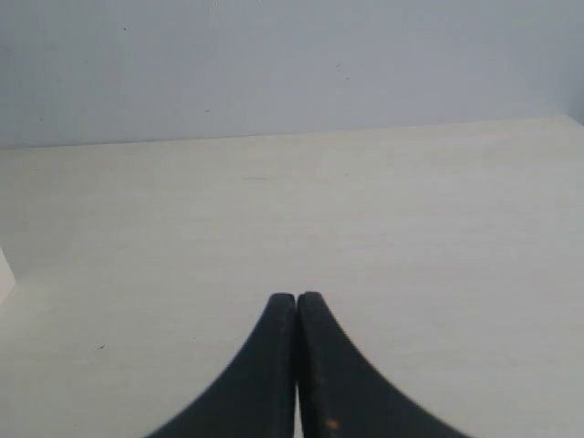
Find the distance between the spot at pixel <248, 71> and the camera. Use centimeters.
64.5
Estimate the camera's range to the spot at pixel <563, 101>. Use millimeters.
668
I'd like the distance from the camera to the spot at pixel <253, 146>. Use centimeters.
66.6
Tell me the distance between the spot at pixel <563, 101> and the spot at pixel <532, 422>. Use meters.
0.536
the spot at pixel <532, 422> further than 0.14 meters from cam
Yes.
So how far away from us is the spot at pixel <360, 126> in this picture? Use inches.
27.1
